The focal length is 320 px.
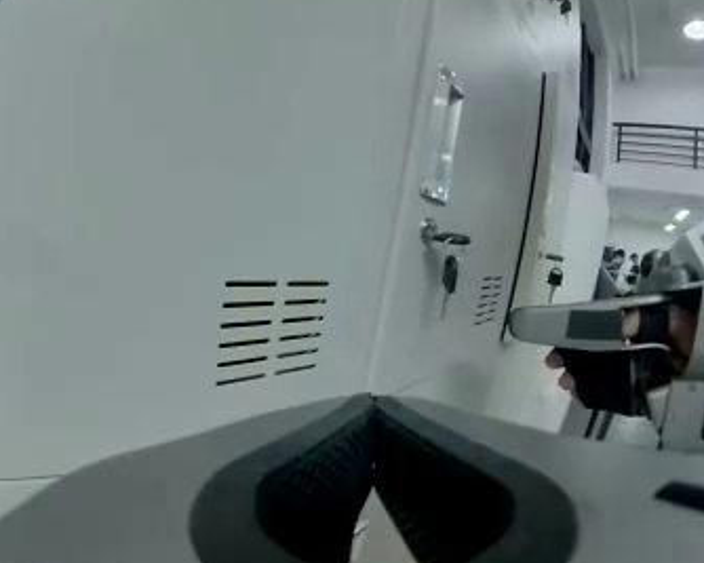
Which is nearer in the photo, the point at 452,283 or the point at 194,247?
the point at 194,247

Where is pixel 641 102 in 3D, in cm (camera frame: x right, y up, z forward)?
(628.9, 371.4, 466.6)

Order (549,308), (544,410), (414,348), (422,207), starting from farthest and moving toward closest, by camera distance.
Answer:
(544,410) → (414,348) → (422,207) → (549,308)

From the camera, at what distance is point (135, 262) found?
0.123 metres

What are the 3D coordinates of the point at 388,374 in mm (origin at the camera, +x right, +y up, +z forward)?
(30, -79, 267)

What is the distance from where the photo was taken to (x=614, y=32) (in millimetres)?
3975

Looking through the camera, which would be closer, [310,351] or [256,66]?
[256,66]

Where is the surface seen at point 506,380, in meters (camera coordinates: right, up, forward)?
(0.268, -0.180, 0.520)

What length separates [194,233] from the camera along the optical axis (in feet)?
0.449

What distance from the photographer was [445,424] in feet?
0.289

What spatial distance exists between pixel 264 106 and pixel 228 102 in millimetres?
19

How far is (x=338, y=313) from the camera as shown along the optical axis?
210 millimetres

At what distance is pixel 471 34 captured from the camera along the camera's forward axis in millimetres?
235

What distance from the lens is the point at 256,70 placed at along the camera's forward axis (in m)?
0.131

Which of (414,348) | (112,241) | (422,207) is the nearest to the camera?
(112,241)

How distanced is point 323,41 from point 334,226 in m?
0.108

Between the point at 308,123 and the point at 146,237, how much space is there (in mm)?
99

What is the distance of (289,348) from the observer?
19.1 centimetres

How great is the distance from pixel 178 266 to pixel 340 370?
13.3cm

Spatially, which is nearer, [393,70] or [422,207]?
[393,70]

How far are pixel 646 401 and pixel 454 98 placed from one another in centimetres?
28.8

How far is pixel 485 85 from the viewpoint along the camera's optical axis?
268 millimetres

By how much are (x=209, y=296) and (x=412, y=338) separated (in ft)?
0.589
